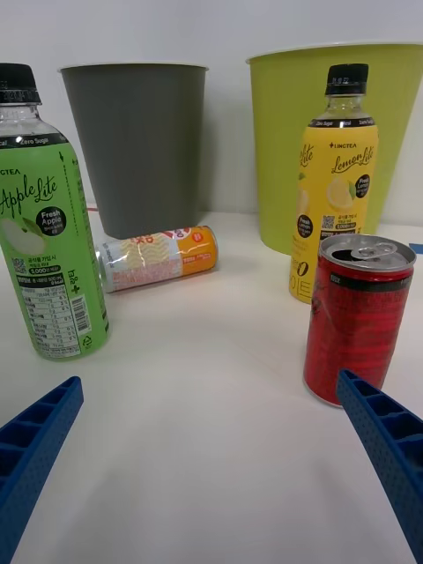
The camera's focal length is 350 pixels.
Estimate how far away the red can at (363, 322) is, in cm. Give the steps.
Actual size ≈ 5.2 cm
Endpoints: (310, 313), (399, 328)
Size in pixels = √((399 - 310)² + (328 - 313)²) = 90 px
Distance from the camera = focal length × actual size / size in pixels = 350 × 5.2 / 90 = 20.2 cm
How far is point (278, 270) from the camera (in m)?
0.417
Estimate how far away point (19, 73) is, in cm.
20.5
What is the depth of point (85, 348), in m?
0.279
